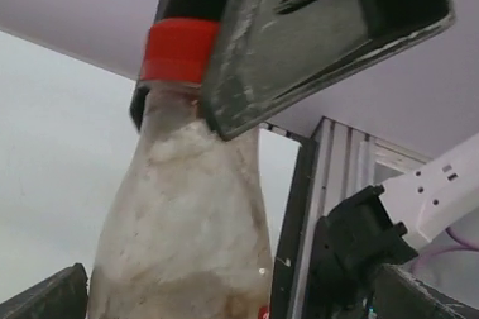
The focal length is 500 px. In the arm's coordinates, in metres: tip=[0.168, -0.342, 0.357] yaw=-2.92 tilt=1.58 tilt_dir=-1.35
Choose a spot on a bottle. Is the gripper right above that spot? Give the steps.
Bottle: pixel (178, 299)
Where the gripper would land: (229, 278)
Error right in the picture ≈ -0.016 m
Error up in the picture ≈ -0.015 m
Picture right, in the arm's axes = (cos(yaw), sin(yaw)) = (cos(-2.92), sin(-2.92)) = (-0.976, -0.220)
Picture up, in the arm's axes = (-sin(yaw), cos(yaw)) = (0.220, -0.976)
Move = error right * picture right + error up * picture up = -0.016 * (-0.976, -0.220) + (-0.015) * (0.220, -0.976) = (0.012, 0.018) m
Target = tip + move = (0.168, -0.342) + (0.012, 0.018) = (0.180, -0.324) m
Distance to move = sqrt(0.012^2 + 0.018^2) = 0.022 m
Lined up (within 0.02 m)? 0.022 >= 0.02, so no
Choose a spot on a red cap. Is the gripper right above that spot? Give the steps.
Red cap: pixel (178, 42)
Where the gripper would land: (229, 278)
Error right in the picture ≈ -0.027 m
Error up in the picture ≈ 0.041 m
Picture right, in the arm's axes = (cos(yaw), sin(yaw)) = (cos(-2.92), sin(-2.92)) = (-0.976, -0.220)
Picture up, in the arm's axes = (-sin(yaw), cos(yaw)) = (0.220, -0.976)
Move = error right * picture right + error up * picture up = -0.027 * (-0.976, -0.220) + 0.041 * (0.220, -0.976) = (0.035, -0.034) m
Target = tip + move = (0.168, -0.342) + (0.035, -0.034) = (0.203, -0.376) m
Distance to move = sqrt(0.035^2 + (-0.034)^2) = 0.049 m
Lined up (within 0.02 m)? 0.049 >= 0.02, so no
